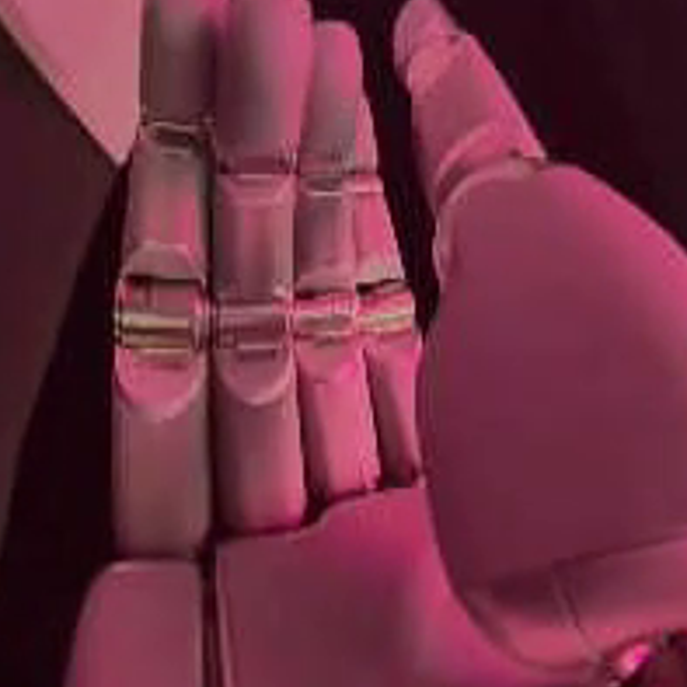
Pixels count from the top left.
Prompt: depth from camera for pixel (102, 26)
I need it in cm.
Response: 19.0

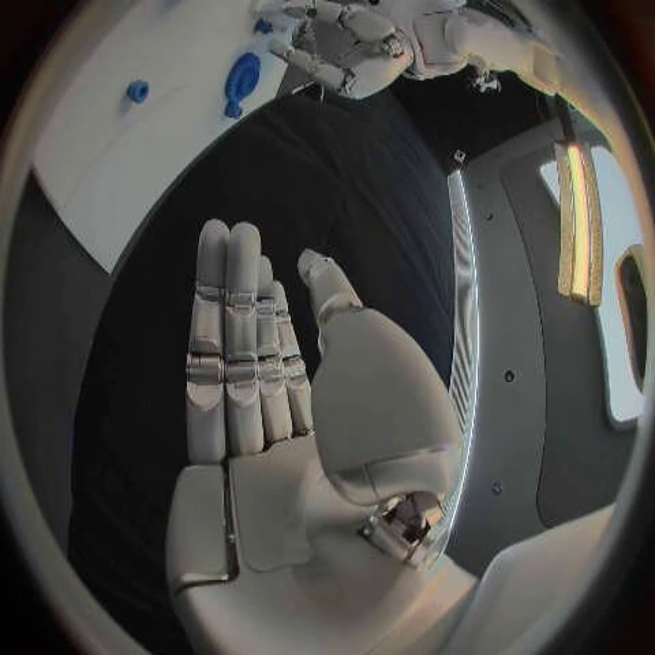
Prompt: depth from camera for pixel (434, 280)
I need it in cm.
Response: 139.6

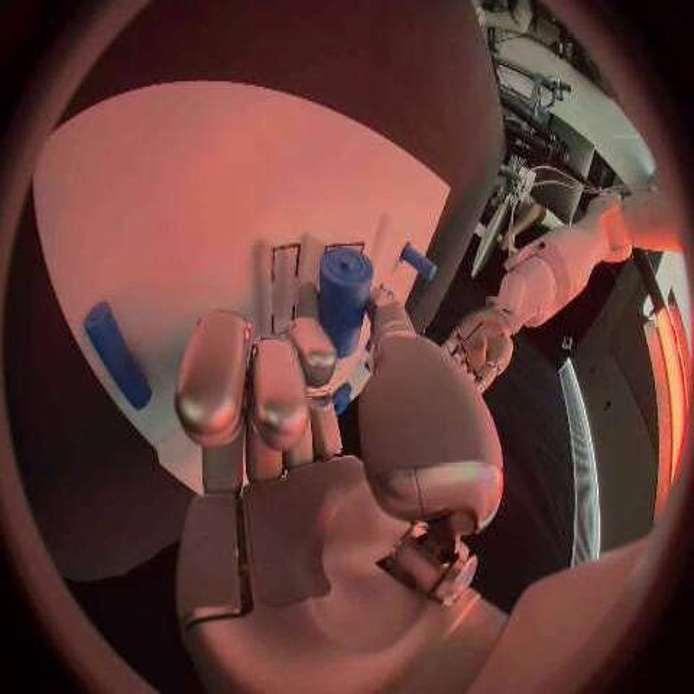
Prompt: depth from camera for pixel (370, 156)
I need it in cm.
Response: 11.8

